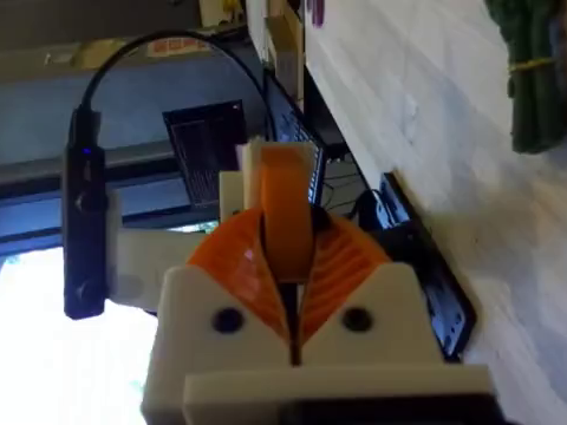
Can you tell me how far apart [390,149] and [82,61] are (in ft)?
8.377

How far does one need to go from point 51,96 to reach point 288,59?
6.047ft

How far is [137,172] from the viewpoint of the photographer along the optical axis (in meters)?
2.675

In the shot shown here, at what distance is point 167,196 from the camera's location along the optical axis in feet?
9.310

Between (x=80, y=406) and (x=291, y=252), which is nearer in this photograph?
(x=291, y=252)

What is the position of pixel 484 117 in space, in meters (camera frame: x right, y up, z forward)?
(0.142, 0.067, 0.303)

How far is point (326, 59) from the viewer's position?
682 mm

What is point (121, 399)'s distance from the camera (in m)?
2.530

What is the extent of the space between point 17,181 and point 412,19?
309.9 centimetres

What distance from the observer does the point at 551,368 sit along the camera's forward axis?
27.5 cm

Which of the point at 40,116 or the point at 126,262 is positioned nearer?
the point at 126,262

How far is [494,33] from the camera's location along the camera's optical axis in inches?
11.01

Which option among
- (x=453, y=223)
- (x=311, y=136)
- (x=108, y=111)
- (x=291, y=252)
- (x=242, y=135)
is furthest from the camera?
(x=108, y=111)

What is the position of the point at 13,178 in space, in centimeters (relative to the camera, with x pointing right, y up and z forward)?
(-177.2, 22.2, 284.1)

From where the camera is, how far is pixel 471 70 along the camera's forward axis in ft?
1.014

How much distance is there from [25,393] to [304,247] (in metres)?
2.964

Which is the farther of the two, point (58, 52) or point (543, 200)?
point (58, 52)

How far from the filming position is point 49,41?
8.753ft

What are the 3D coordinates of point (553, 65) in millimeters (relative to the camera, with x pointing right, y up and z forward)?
(140, 76, 222)

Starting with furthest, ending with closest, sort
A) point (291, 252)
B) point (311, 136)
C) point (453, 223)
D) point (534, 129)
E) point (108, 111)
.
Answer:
1. point (108, 111)
2. point (311, 136)
3. point (453, 223)
4. point (534, 129)
5. point (291, 252)

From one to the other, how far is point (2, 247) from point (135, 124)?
1177 mm

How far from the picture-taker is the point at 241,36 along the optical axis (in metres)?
2.524

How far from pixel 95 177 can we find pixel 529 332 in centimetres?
31.9
